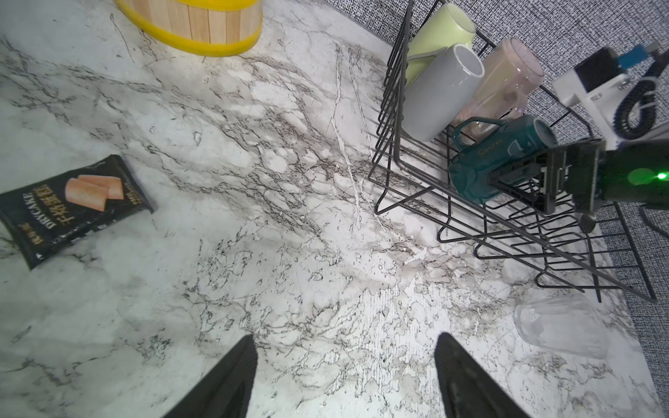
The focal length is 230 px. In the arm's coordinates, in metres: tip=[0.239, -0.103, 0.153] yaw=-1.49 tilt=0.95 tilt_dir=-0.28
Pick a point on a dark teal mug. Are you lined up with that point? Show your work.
Dark teal mug: at (523, 135)
Going straight down, the gripper lands at: (273, 330)
Error right in the image ≈ 0.257 m
Error up in the image ≈ 0.203 m
Image right, in the arm's axes = (cos(yaw), sin(yaw)) = (cos(-1.49), sin(-1.49)) = (0.081, -0.997)
Image up, in the arm's axes = (-sin(yaw), cos(yaw)) = (0.997, 0.081)
Move = error right × image right + error up × image up = 0.257 × (0.081, -0.997) + 0.203 × (0.997, 0.081) = (0.223, -0.240) m
Goal = tip + move = (0.239, -0.103) + (0.223, -0.240) = (0.462, -0.343) m
Length of the move = √(0.223² + (-0.240)²) = 0.328 m
Lined up (within 0.02 m)? 0.328 ≥ 0.02, so no
